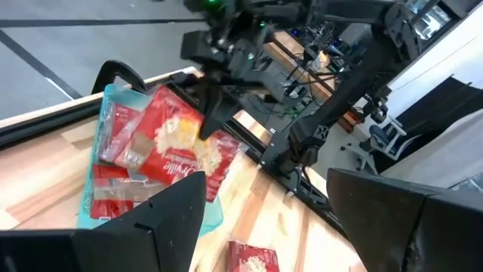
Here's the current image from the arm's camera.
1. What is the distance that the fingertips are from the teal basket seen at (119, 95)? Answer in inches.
15.3 inches, roughly.
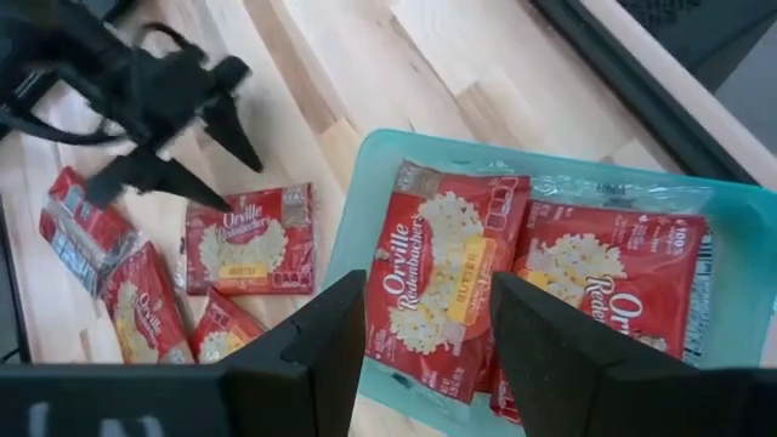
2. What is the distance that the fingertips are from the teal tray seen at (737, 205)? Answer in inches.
8.6 inches, roughly.
